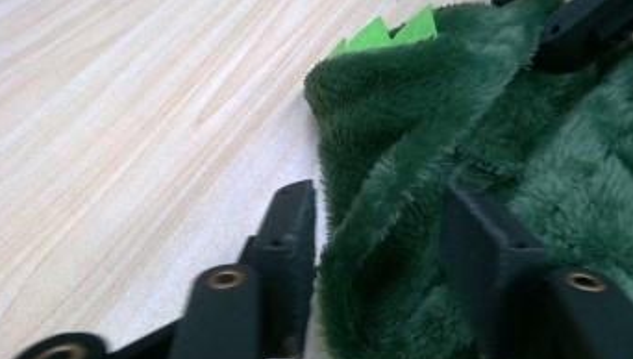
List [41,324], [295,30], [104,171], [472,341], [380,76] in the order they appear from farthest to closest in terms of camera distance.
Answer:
[295,30] > [104,171] > [41,324] > [380,76] > [472,341]

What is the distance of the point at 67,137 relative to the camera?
15.7 cm

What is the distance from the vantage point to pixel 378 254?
9.8 centimetres

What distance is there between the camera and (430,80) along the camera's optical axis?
0.363ft

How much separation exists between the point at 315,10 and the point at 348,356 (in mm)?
149

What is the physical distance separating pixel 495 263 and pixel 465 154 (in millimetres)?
55

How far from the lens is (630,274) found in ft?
0.28

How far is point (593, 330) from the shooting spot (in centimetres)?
5.3

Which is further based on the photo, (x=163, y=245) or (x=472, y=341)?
(x=163, y=245)

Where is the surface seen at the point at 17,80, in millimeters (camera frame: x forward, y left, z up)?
(174, 123, 41)

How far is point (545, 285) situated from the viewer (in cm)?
6.5

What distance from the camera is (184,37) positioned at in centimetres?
18.0

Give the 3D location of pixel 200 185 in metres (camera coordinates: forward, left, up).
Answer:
(0.143, 0.040, -0.002)

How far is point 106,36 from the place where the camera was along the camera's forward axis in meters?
0.18

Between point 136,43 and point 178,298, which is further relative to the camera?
point 136,43

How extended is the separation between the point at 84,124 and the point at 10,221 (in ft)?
0.14

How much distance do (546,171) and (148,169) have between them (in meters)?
0.13

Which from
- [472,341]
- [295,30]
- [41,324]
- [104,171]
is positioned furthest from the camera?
[295,30]

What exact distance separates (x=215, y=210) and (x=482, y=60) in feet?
0.31

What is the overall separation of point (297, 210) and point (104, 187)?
9.1cm

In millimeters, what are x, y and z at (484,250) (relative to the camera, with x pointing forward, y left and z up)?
(76, -33, -14)

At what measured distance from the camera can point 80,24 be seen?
0.619 ft
